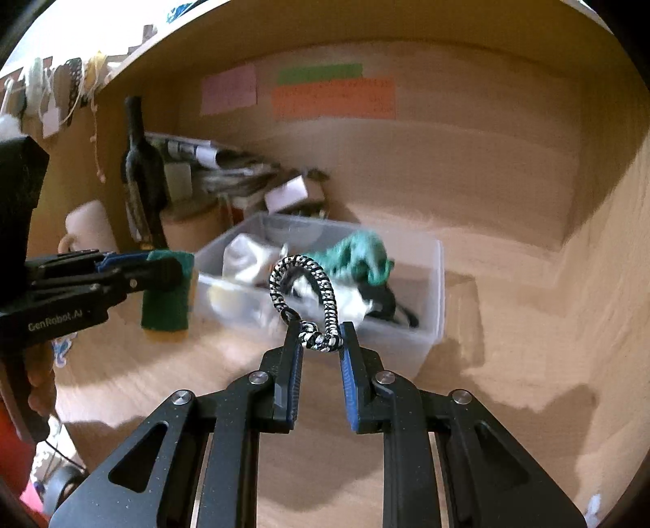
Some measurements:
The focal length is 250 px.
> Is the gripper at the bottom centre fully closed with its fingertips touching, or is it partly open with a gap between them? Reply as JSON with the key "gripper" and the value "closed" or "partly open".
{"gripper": "partly open"}
> I'm checking: the spot seen at x=362, y=256 further than 30 centimetres from the camera?
no
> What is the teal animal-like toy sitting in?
The teal toy is in a clear plastic bin.
> Out of the sponge seen at x=167, y=301 and pixel x=399, y=76, which is closer in?
sponge seen at x=167, y=301
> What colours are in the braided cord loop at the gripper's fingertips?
Black and white
